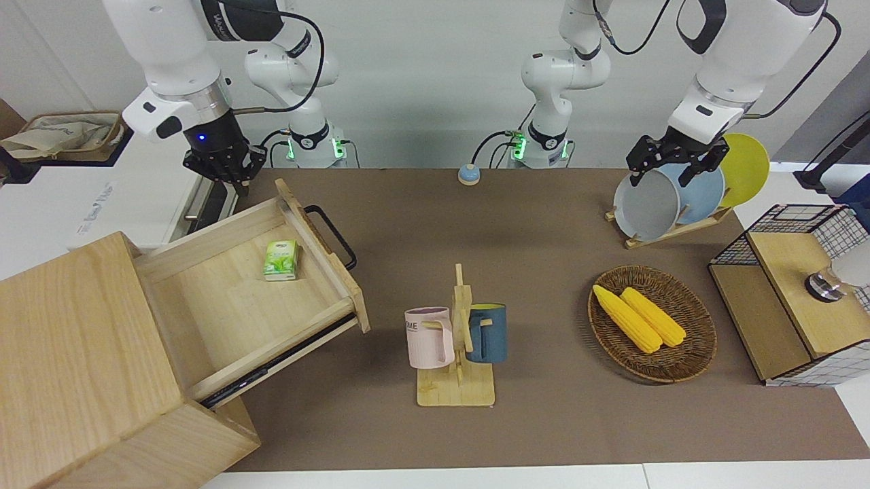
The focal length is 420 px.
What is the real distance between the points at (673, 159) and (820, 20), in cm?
24.4
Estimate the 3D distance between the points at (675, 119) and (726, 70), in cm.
7.9
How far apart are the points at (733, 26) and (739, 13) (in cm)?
1.5
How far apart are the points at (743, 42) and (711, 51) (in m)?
0.055
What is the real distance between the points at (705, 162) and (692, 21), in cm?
25.3
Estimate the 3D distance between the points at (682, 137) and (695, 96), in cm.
7.4
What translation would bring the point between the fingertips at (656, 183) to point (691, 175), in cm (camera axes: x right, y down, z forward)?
4.5, -0.9, -3.1
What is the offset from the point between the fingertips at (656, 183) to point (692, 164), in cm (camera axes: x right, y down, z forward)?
2.7, -2.2, -6.4
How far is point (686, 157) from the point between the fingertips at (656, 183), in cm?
7.7
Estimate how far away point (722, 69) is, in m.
0.556
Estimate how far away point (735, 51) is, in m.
0.530
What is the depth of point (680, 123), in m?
0.589
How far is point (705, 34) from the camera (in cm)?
56.6
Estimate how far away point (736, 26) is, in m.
0.523
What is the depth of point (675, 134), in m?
0.657
